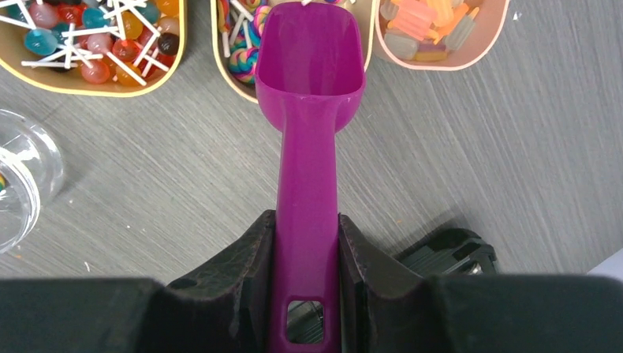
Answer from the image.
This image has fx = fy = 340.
How far from the camera would you say point (420, 43) is in centimeters? No need to be exact.
=> 26 centimeters.
Give me the range from the camera to point (173, 196). (Unit: centimeters) No need to be exact.
=> 28 centimeters.
Point (592, 167) or point (45, 133), which one's closer?
=> Point (45, 133).
Work out how far point (435, 209) is from the camera's viewpoint. (Unit: centimeters) No need to be exact.
=> 36 centimeters.
